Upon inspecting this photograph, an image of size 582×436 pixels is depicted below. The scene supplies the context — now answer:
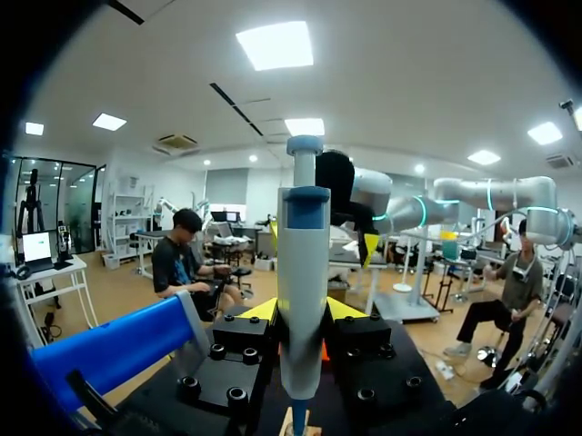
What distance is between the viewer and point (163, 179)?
4141 millimetres

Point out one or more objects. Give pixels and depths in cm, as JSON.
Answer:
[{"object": "blue pipette", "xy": [302, 263], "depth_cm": 7.9}]

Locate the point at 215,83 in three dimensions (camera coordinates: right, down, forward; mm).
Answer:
(-956, -1643, 1580)

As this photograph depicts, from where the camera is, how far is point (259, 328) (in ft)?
0.229

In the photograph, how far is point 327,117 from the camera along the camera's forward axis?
2.538m

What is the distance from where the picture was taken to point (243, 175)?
5.498 metres

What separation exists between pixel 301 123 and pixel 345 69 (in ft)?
4.498

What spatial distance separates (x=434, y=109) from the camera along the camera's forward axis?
5.534 ft

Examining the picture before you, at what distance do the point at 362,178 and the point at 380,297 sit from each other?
245.2cm

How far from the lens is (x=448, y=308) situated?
1.975 meters

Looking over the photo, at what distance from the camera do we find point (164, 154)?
374.8 cm

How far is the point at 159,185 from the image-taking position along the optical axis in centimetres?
403.2

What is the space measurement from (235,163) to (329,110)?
3356 millimetres

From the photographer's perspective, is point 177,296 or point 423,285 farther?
point 423,285

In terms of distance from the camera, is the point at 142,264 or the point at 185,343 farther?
the point at 142,264

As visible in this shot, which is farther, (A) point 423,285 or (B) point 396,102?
(A) point 423,285

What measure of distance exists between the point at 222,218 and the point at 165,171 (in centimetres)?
228.7

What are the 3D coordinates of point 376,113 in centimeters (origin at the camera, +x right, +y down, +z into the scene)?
(107.2, -158.9, 220.9)
